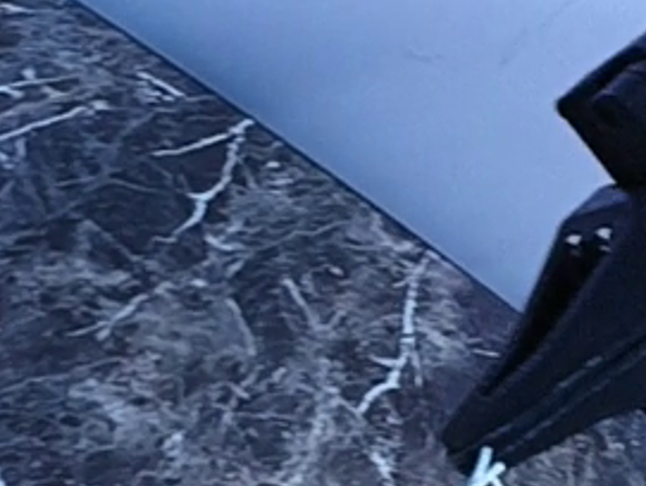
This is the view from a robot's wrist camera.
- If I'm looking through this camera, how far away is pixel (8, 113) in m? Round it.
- The estimated depth of pixel (8, 113) from the camera is 0.50 m.
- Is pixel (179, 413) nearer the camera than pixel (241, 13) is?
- yes
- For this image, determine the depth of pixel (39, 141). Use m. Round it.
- The photo places pixel (39, 141) at a depth of 0.50 m.
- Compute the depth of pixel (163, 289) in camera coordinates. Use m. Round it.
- From the lens, pixel (163, 289) is about 0.46 m away.
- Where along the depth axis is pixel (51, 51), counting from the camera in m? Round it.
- Along the camera's viewing axis, pixel (51, 51) is 0.58 m out.
